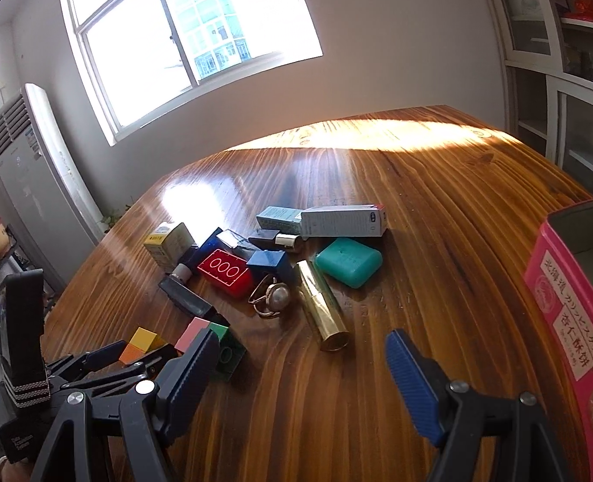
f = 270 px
1. Of the two, point (x=389, y=81) and point (x=460, y=237), which is closest to the camera?
point (x=460, y=237)
2. What's the range from the camera to point (x=506, y=229) (m)?
0.205
3. Give the depth of point (x=77, y=273) relative to the camera. Measure in m.
0.457
4. Compare point (x=345, y=48) with point (x=90, y=166): which one is closer to the camera?
point (x=345, y=48)
5. Tell me how far into the scene point (x=413, y=180) sits, measured from the camera. Measure in m.
0.322
6. Estimate the true distance between point (x=506, y=229) and point (x=460, y=237). Measure in m.
0.055
